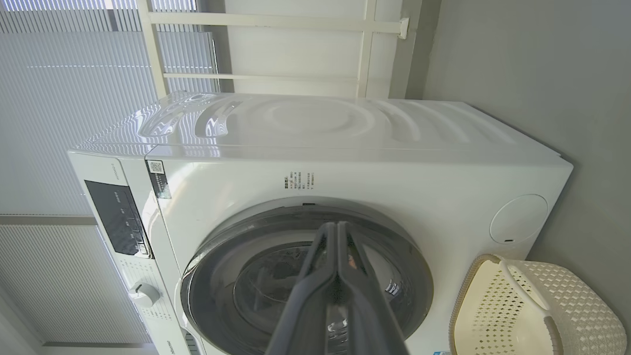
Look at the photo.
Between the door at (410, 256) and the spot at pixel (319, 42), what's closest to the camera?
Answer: the door at (410, 256)
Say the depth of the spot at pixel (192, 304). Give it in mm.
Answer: 477 mm
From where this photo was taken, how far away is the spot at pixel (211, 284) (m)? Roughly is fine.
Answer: 0.48 m
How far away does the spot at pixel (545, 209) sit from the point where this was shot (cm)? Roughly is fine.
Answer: 43 cm
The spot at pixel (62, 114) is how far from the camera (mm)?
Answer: 1152 mm
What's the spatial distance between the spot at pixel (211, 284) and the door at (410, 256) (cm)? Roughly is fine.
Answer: 33 cm
